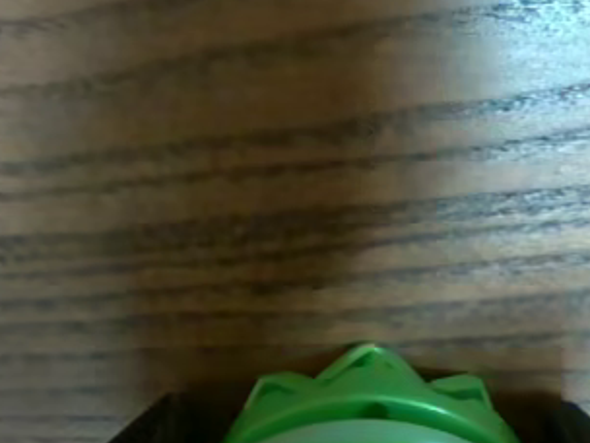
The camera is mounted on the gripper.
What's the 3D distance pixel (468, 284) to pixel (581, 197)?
2.1 centimetres.
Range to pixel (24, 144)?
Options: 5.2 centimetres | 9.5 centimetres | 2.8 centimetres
9.5 centimetres
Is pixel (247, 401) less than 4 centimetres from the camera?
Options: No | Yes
No
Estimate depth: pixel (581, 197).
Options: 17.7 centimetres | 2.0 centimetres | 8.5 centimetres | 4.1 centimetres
8.5 centimetres
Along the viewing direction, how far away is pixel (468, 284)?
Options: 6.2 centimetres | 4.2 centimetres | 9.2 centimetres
9.2 centimetres
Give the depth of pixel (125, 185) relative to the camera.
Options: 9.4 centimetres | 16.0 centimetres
9.4 centimetres
